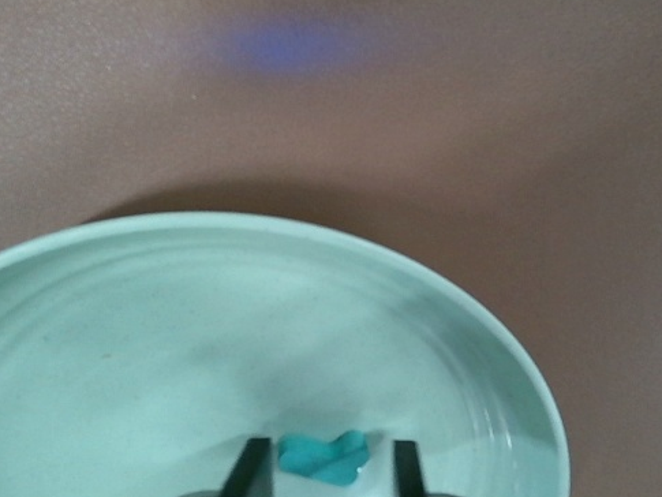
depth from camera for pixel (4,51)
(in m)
0.123 m

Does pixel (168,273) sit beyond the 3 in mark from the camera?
Yes

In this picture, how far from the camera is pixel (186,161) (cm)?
13.4 cm

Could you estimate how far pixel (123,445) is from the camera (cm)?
15.9 cm

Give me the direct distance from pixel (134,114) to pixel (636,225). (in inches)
5.4 in

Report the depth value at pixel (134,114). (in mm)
129 mm

